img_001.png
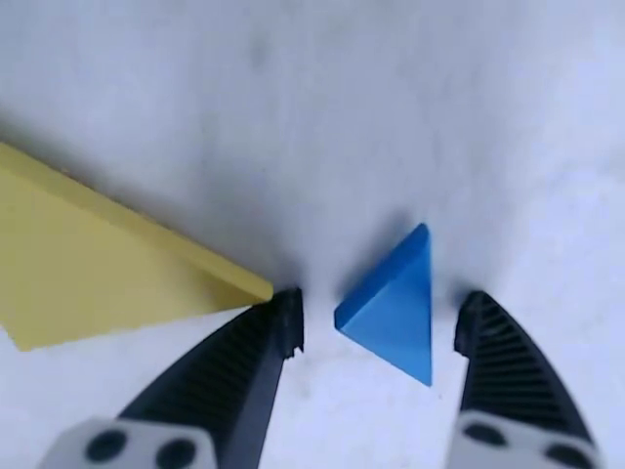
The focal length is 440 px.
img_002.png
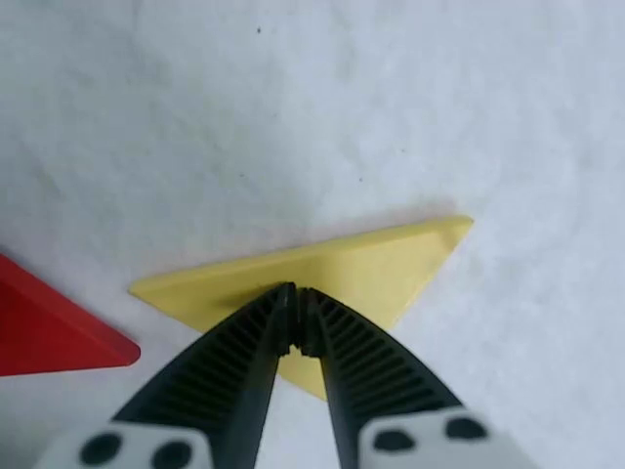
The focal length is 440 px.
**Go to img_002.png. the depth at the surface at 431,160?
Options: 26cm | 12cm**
12cm

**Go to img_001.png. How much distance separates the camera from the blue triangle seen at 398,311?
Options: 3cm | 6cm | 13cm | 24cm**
13cm

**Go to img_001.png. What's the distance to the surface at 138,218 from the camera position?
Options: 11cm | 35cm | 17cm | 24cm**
11cm

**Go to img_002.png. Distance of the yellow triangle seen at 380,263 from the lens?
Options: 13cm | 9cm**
13cm

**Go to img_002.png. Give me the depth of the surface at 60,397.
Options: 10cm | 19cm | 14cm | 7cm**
14cm

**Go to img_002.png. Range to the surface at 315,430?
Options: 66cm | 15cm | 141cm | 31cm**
15cm

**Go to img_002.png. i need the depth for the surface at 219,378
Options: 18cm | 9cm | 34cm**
9cm

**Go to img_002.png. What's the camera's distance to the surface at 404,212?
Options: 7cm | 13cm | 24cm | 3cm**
13cm

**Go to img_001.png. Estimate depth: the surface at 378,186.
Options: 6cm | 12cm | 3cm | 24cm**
12cm

